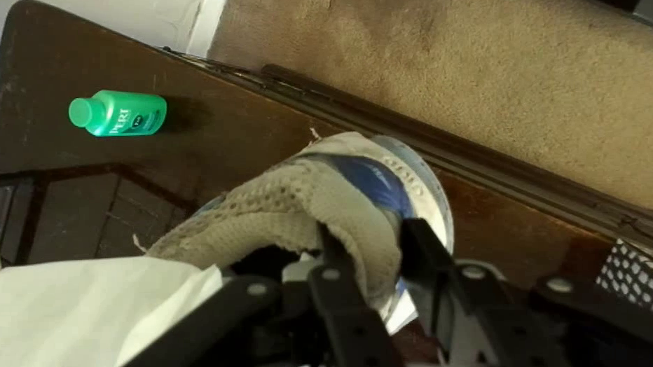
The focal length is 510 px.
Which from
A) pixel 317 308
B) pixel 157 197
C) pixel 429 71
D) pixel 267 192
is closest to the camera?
pixel 317 308

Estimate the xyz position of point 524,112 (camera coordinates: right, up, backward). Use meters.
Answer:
(0.426, 0.154, -1.159)

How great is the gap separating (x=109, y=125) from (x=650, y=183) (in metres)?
1.087

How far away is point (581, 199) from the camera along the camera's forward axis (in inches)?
39.02

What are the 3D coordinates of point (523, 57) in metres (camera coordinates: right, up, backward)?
(0.419, 0.271, -1.145)

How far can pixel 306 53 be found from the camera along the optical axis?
1290mm

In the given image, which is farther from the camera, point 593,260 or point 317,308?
point 593,260

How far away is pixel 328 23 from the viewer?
1.263 meters

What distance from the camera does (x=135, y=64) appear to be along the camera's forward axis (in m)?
0.483

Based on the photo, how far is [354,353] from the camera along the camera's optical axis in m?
0.091

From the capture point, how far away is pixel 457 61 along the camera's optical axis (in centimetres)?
118.7

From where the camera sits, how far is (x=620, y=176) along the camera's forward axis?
112.1 centimetres

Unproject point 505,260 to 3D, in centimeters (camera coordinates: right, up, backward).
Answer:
(13.6, -5.9, -40.8)

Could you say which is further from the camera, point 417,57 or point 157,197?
point 417,57

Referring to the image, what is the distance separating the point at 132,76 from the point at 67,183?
0.143m

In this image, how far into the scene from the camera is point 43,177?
537mm

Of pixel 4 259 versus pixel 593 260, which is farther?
pixel 4 259

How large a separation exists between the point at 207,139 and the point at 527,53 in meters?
0.893

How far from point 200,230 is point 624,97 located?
3.789 feet

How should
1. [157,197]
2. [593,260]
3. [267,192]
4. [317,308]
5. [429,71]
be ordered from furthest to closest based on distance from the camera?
[429,71] → [157,197] → [593,260] → [267,192] → [317,308]

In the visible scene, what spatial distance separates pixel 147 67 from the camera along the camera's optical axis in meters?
0.479

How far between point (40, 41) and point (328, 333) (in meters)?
0.541

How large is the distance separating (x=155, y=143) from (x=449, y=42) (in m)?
0.871
